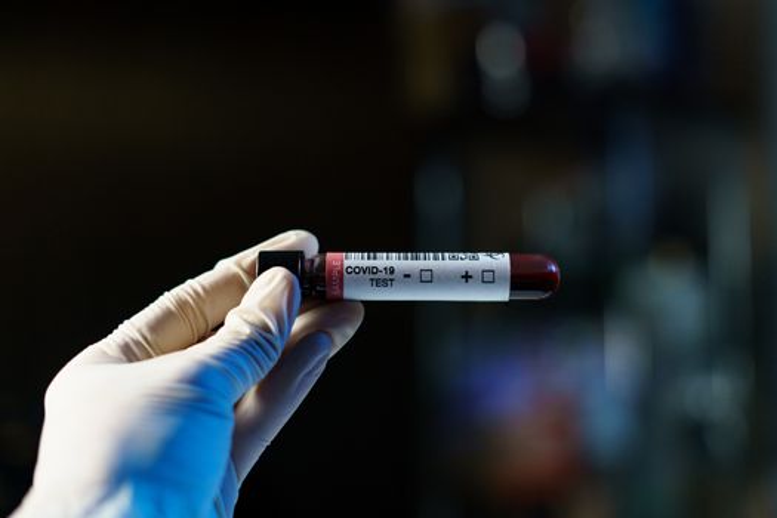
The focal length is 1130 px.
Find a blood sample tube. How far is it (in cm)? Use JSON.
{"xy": [419, 274], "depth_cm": 35.5}
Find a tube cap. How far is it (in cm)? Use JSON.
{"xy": [281, 261], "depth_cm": 36.8}
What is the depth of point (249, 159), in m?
0.53
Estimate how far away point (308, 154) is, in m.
0.53
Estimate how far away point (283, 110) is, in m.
0.53
